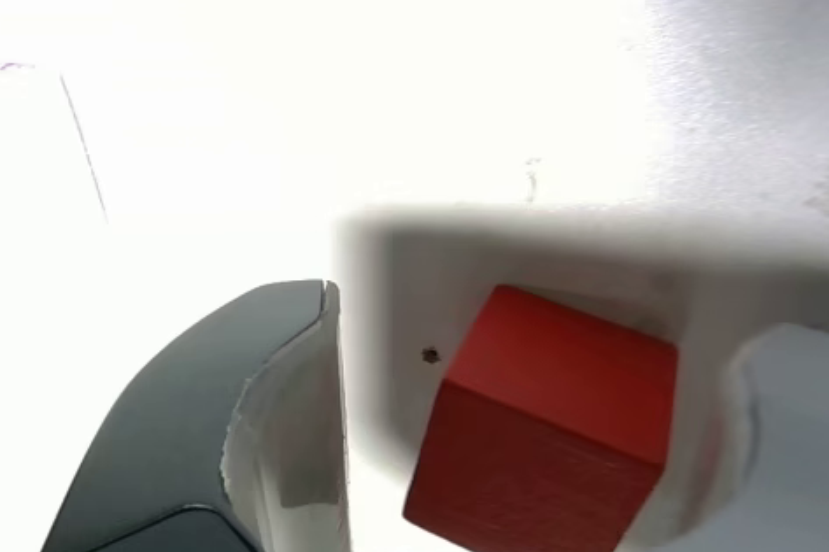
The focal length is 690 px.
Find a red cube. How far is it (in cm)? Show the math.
Position in the image: (544, 445)
Edge pixels: (435, 399), (658, 479)
Apparent size = sqrt((658 - 435)^2 + (479 - 399)^2) = 237 px
Actual size ≈ 4.0 cm
Depth = focal length * actual size / apparent size = 690 * 4.0 / 237 = 11.6 cm
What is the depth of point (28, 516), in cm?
32.2
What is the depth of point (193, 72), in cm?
16.1
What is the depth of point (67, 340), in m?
0.237
